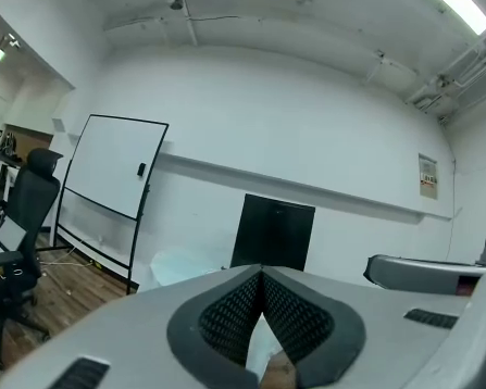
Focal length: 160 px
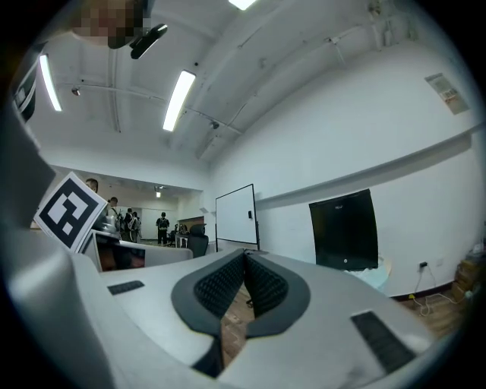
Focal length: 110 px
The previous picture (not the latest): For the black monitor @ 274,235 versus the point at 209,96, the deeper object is the point at 209,96.
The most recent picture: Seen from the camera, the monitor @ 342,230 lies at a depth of 0.54 metres.
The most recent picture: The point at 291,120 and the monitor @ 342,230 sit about 1.57 metres from each other.
